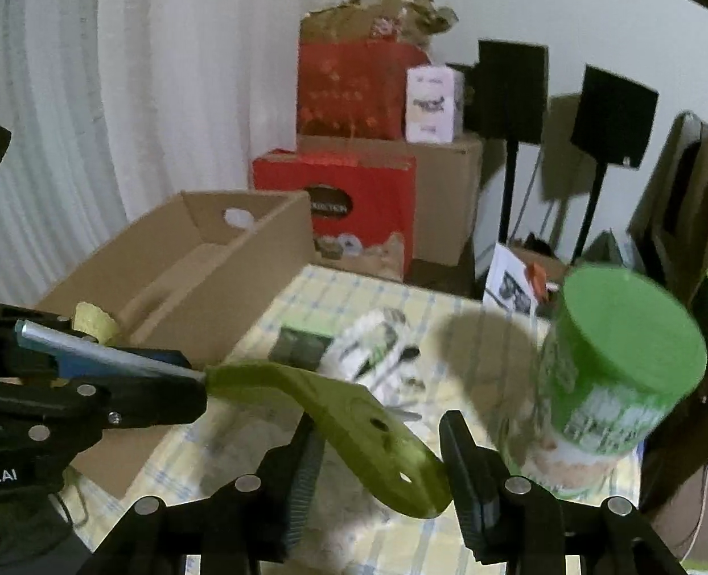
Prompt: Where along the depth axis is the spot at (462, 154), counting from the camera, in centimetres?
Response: 59.1cm

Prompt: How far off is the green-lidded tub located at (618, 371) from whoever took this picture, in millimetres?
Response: 118mm

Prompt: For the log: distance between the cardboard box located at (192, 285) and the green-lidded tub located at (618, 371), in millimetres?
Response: 289mm

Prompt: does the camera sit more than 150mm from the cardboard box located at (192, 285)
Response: yes

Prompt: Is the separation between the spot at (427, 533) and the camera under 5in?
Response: no

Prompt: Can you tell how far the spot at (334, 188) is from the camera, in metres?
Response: 0.633m

